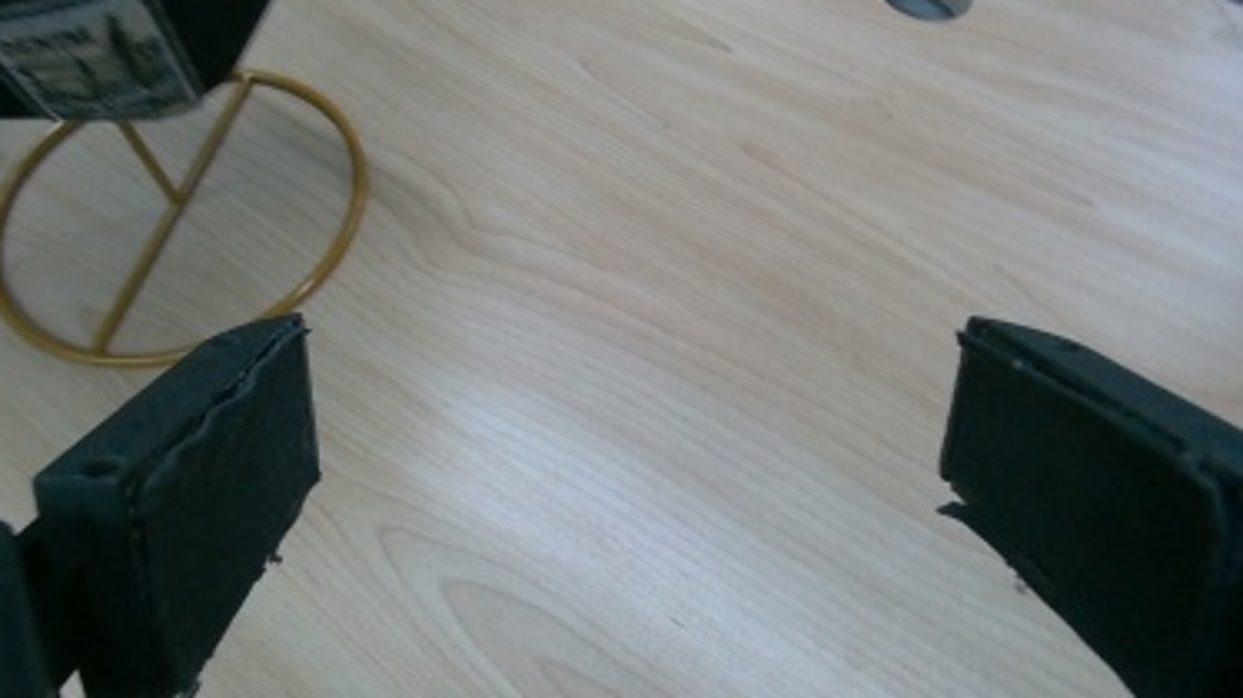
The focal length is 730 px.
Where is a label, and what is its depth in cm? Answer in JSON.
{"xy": [84, 48], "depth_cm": 15.0}
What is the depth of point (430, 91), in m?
0.346
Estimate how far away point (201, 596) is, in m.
0.067
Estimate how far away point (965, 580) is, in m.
0.234
